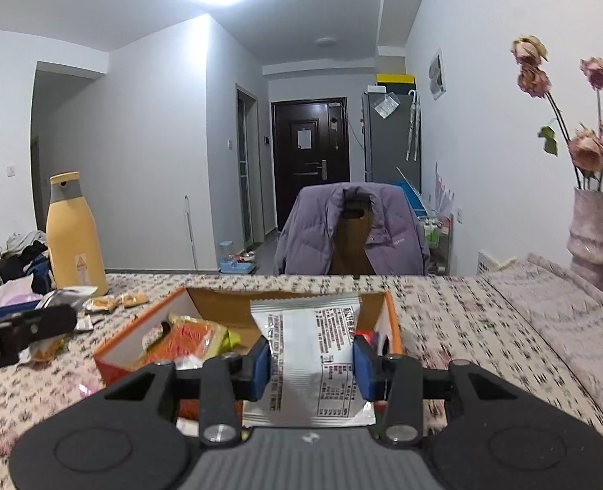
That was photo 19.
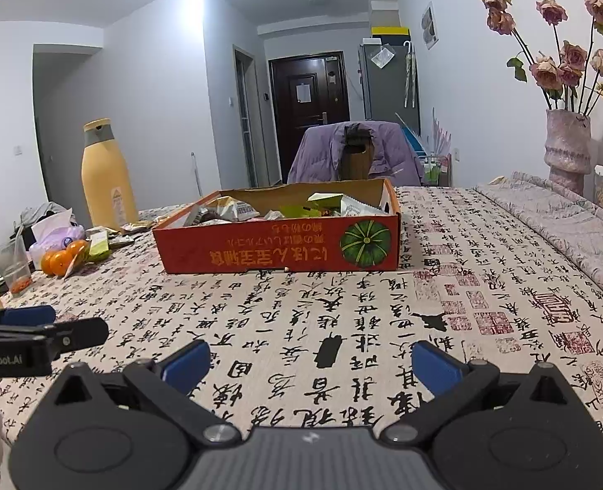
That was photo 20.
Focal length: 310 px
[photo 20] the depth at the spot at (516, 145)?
Close to 0.98 meters.
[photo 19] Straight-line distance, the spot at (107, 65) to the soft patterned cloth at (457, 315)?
About 3.97 meters apart.
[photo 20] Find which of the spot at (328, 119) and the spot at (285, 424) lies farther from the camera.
The spot at (328, 119) is more distant.
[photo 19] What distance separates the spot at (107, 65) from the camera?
2.60 meters from the camera.
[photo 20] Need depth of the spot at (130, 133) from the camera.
I'd say 2.82 meters.
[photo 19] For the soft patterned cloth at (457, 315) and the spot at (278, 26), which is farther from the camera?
Probably the spot at (278, 26).
